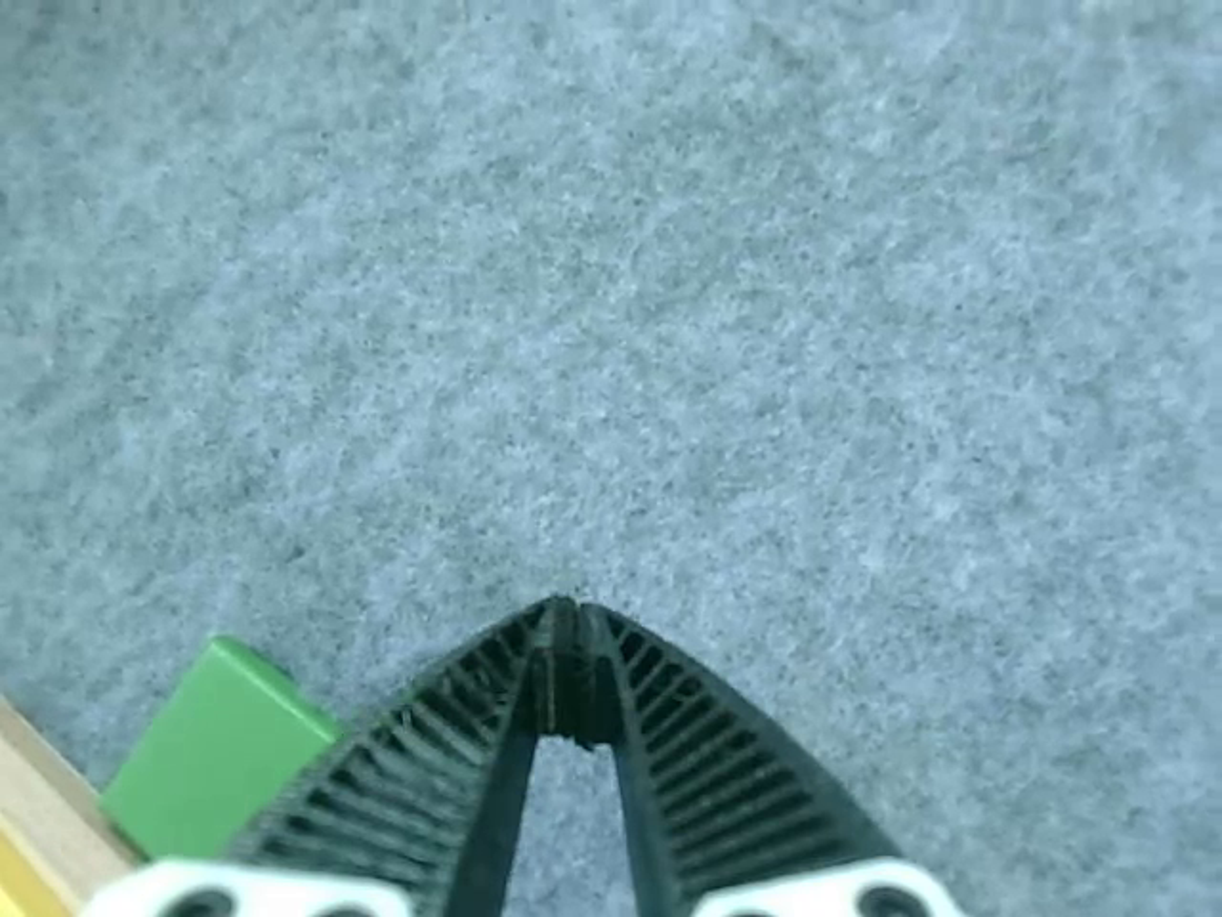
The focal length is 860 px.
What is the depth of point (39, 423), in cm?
18.6
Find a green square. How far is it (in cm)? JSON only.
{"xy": [214, 746], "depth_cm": 14.9}
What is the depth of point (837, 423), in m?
0.152
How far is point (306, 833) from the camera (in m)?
0.083
